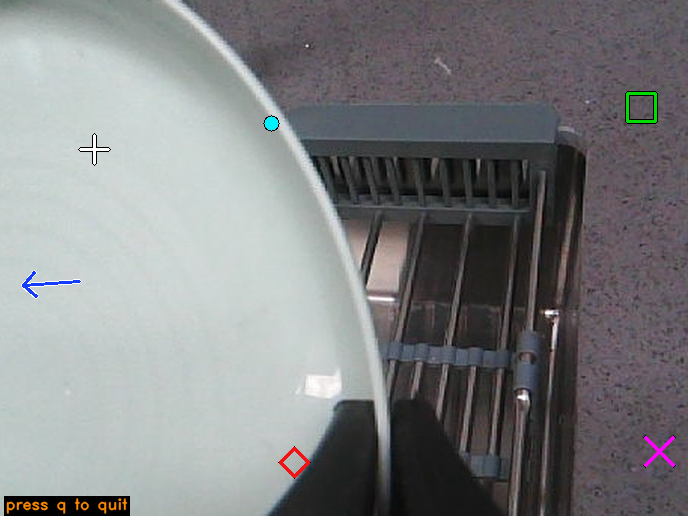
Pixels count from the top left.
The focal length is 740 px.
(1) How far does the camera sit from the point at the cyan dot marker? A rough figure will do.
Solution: 13 cm
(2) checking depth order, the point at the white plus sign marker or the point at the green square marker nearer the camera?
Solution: the point at the white plus sign marker
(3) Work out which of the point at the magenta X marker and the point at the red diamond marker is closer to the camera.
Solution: the point at the red diamond marker
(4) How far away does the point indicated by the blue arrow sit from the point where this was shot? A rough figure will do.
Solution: 17 cm
